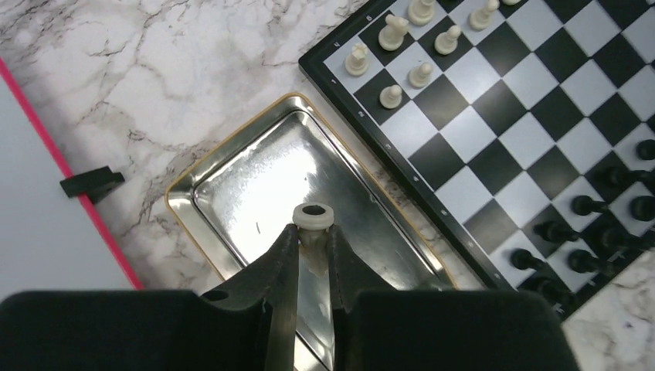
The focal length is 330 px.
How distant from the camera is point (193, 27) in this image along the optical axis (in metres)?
0.267

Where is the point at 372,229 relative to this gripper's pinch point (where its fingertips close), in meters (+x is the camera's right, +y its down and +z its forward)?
(0.040, 0.013, 0.116)

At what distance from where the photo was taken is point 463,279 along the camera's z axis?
10.57 inches

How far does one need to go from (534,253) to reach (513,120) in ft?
0.335

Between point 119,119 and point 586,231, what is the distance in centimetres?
37.6

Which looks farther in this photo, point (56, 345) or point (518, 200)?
point (518, 200)

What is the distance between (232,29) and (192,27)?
0.032 m

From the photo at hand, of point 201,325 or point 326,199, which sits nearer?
point 201,325

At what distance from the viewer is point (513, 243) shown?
253 millimetres

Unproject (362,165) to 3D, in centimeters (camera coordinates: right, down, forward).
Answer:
(2.5, -1.9, 26.5)

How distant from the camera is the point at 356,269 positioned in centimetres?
9.3

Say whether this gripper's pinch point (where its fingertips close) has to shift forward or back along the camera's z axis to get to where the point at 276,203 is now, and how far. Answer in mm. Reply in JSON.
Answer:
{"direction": "forward", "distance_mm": 115}

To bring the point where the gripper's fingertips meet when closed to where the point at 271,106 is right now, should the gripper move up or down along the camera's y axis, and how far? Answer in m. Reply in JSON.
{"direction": "up", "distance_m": 0.073}

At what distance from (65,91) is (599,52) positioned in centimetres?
42.0

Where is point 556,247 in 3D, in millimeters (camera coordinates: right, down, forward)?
(173, 45, 253)

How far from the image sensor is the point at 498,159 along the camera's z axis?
0.253m

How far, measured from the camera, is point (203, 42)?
0.875 feet

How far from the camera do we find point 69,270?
0.708ft

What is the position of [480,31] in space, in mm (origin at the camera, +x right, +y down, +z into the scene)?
(114, -120, 253)

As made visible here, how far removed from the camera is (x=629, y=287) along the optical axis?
0.271m

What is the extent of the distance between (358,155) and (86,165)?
0.218 metres

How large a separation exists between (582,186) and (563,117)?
0.055 m

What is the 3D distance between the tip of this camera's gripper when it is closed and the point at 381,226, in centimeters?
12.6

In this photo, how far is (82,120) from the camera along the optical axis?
0.869 feet

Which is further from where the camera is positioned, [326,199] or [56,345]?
[326,199]
